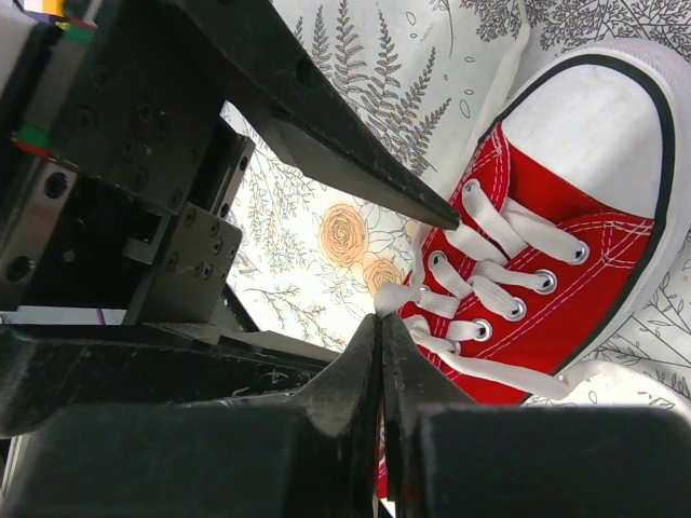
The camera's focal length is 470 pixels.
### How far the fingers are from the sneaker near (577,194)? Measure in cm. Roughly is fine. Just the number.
9

